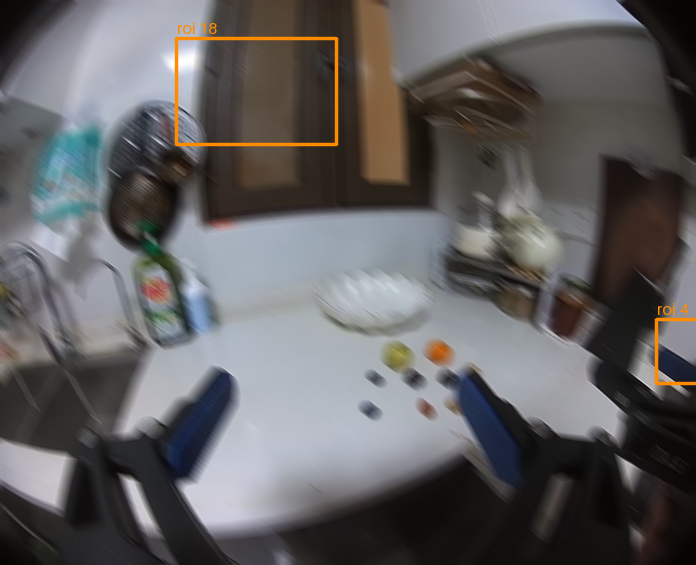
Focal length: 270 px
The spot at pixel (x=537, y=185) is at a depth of 0.622 m.
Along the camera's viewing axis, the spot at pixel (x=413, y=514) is 0.301 m out.
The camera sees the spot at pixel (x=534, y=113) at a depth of 0.528 m.
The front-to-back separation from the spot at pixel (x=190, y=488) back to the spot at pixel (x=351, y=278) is 0.551 m.
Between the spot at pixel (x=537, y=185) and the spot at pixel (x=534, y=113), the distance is 0.244 m.
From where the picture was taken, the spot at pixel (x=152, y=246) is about 0.495 m away.
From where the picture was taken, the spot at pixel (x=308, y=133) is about 0.676 m away.
